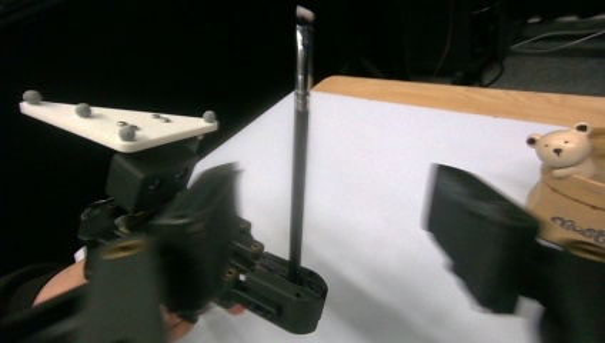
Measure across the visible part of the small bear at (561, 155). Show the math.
Real size ≈ 3.2 cm
Edge pixels: (558, 130), (564, 177)
Size in pixels = √((564 − 558)² + (177 − 130)²) = 47 px
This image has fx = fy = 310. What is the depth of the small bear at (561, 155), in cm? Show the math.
Distance from the camera = focal length × real size / size in pixels = 310 × 3.2 / 47 = 21.1 cm
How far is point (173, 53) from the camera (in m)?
1.029
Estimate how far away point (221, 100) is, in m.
1.193
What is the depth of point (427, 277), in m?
0.268
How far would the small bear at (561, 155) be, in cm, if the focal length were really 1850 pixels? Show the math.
Distance from the camera = focal length × real size / size in pixels = 1850 × 3.2 / 47 = 126.0 cm
